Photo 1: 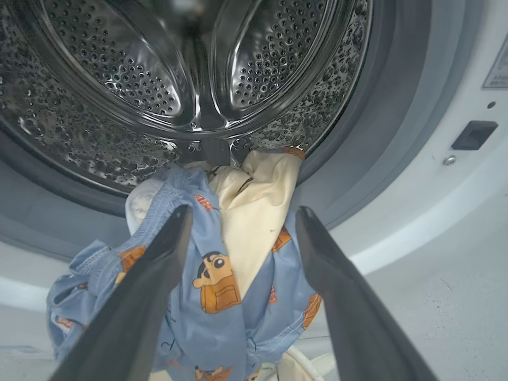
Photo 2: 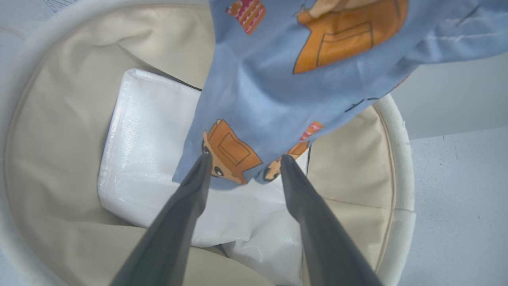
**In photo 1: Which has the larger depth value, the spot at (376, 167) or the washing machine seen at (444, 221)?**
washing machine seen at (444, 221)

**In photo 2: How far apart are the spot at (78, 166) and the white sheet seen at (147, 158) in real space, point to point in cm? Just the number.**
6.9

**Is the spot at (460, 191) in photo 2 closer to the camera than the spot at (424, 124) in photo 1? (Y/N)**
N

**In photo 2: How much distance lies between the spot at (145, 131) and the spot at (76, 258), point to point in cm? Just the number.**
14.8

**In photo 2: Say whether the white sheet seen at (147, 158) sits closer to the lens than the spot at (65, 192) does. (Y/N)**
N

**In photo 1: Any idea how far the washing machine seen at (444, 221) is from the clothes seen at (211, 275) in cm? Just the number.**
21.2

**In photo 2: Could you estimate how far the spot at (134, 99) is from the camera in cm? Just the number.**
22.5

